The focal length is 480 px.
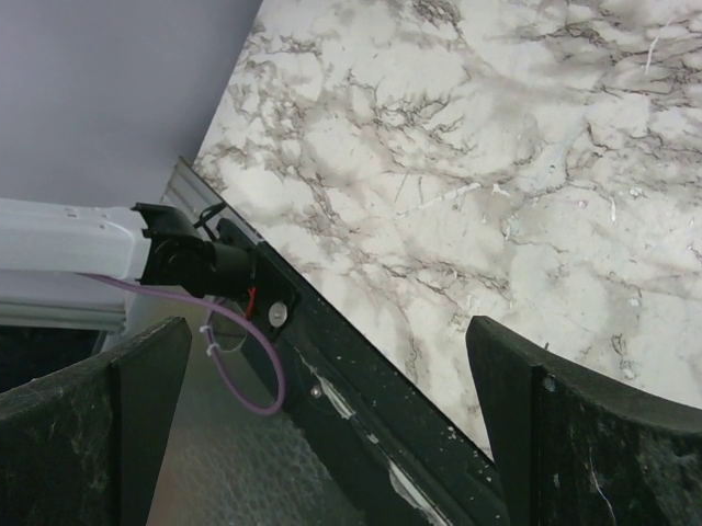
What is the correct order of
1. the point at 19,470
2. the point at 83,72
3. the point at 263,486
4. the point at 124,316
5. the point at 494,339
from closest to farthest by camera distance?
the point at 19,470, the point at 494,339, the point at 263,486, the point at 83,72, the point at 124,316

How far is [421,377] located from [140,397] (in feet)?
1.047

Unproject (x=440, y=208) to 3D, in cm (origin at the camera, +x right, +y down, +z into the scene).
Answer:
(7.9, -4.8, 41.9)

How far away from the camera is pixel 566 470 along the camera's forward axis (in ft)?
0.277

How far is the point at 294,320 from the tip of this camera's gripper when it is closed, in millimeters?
380

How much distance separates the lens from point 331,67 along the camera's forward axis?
0.548 metres

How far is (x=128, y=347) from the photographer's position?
0.369 feet

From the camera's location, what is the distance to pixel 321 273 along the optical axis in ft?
1.661

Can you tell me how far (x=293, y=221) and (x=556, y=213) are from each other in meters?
0.297

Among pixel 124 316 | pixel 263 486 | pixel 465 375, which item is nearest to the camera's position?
pixel 465 375

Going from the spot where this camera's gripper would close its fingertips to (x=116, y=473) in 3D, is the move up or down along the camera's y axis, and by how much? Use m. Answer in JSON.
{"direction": "down", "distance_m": 0.026}

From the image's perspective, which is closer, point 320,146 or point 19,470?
point 19,470

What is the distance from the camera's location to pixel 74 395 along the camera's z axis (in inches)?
3.39

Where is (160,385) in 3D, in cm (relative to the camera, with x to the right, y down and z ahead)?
(-5.0, 3.2, 12.5)

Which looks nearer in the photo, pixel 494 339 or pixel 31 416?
pixel 31 416

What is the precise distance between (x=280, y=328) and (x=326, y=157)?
0.648ft

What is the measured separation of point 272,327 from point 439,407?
224 mm

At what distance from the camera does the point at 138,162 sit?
0.731m

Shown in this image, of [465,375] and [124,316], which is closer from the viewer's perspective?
[465,375]

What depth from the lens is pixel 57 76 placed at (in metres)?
0.614

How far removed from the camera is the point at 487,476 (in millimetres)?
354

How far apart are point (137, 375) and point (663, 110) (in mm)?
352

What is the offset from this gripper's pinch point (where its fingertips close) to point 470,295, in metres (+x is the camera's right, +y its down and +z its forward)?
(0.105, 0.007, 0.238)

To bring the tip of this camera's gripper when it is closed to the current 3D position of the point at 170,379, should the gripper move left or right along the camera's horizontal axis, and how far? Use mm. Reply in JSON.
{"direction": "left", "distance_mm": 42}

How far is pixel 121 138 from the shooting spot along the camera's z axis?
0.697 metres

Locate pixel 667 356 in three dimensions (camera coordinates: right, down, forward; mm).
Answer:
(195, 58, 291)

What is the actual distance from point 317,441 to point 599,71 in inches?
15.84
